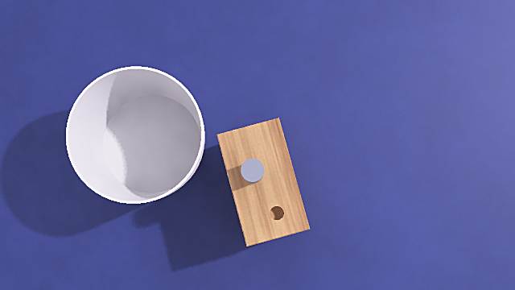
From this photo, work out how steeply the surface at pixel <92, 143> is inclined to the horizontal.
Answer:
83 deg
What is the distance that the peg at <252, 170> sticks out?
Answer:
0.02 m
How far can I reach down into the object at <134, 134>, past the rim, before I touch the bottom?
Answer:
0.05 m
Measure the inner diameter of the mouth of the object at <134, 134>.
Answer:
0.07 m
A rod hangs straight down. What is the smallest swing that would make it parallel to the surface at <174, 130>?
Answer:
90 deg
